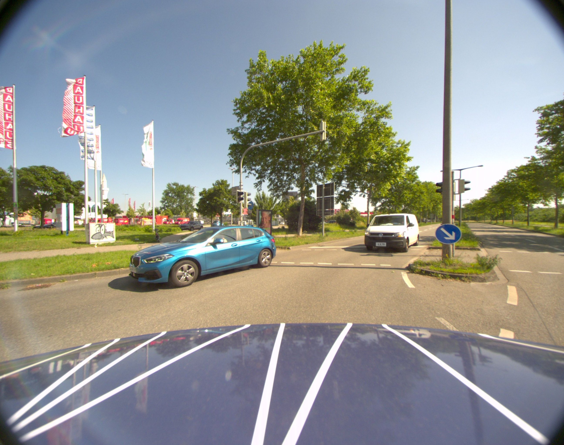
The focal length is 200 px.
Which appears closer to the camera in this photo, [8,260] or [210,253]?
[210,253]

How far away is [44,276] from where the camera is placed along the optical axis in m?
5.49

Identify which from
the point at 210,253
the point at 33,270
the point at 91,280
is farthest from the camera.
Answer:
the point at 33,270

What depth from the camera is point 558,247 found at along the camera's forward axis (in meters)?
12.1

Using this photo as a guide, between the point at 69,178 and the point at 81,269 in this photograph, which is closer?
the point at 81,269

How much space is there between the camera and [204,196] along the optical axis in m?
25.4

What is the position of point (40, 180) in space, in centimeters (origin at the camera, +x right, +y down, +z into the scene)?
(-2986, -541, 2439)

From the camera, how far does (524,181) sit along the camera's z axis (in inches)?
1161

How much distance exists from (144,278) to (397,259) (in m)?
8.77

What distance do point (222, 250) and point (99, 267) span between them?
171 inches

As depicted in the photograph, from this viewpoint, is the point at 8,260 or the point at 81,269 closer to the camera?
the point at 81,269

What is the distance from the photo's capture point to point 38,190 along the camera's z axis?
24710 millimetres

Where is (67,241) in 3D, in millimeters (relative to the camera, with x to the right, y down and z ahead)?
(-13486, 1060, 12417)

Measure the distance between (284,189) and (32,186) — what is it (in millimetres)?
30653

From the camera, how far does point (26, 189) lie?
25854 mm

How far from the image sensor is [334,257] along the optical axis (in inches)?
355

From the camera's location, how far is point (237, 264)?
574 cm

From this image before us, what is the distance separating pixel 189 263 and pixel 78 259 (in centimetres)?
621

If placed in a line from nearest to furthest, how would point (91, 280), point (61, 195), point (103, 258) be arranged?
point (91, 280)
point (103, 258)
point (61, 195)

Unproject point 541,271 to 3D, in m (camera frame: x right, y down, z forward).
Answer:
(8.33, 1.50, 6.38)

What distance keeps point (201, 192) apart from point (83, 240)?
47.2 ft

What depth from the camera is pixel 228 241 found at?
20.1 feet

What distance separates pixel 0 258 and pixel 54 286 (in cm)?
711
